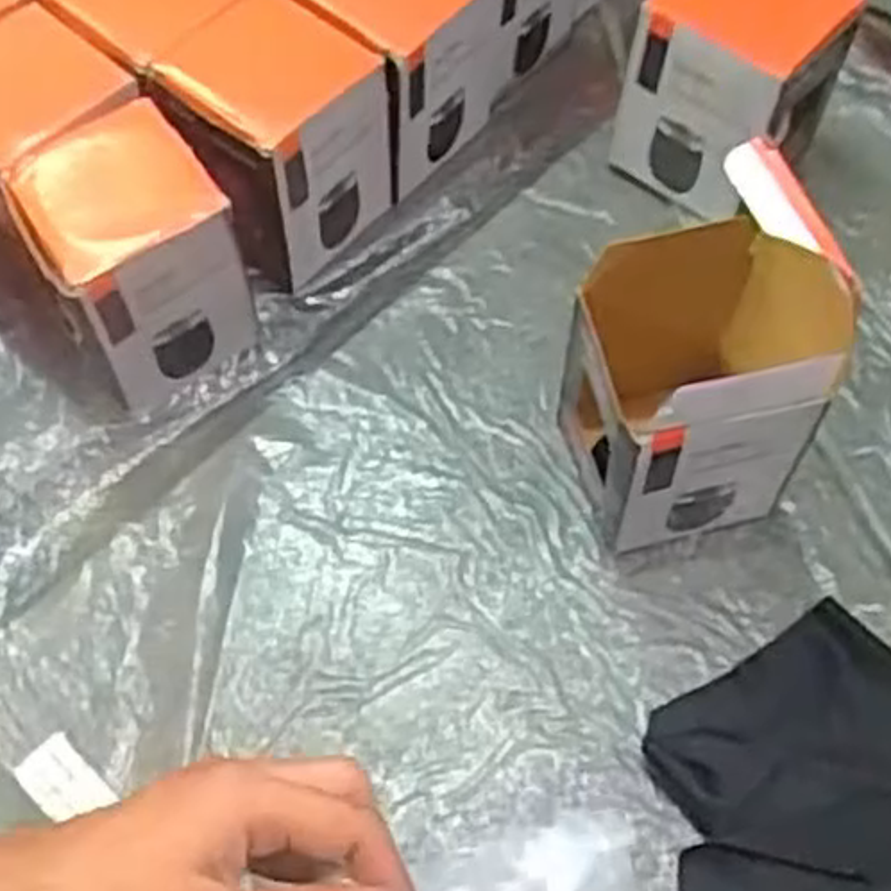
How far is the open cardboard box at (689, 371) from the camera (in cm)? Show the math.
Endpoints: (739, 143), (739, 526)
Physical size ≈ 17.9 cm
Size in pixels = 526 - 143 = 383 px
Focal length ≈ 1260 px
Distance from the camera = focal length · physical size / size in pixels = 1260 · 17.9 / 383 = 58.9 cm
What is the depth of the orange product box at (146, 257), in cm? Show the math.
Endpoints: (74, 128), (216, 374)
Physical size ≈ 15.3 cm
Size in pixels = √((216 - 74)² + (374 - 128)²) = 284 px
Distance from the camera = focal length · physical size / size in pixels = 1260 · 15.3 / 284 = 67.9 cm
